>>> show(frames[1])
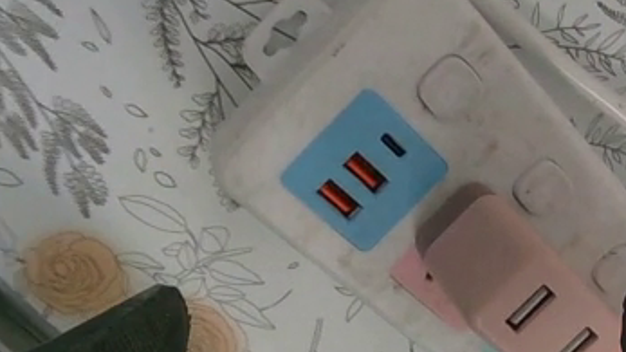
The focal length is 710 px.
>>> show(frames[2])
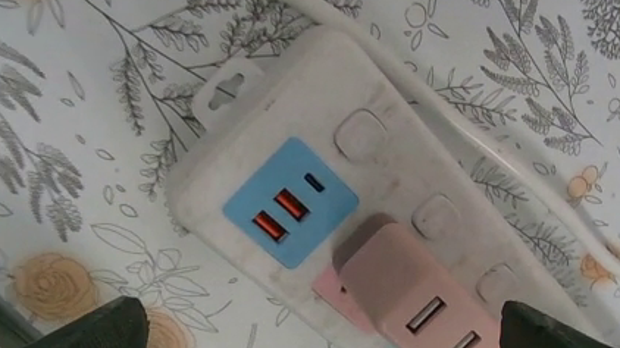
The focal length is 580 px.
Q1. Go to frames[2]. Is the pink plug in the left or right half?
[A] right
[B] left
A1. A

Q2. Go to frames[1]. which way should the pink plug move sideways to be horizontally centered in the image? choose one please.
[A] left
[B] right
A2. A

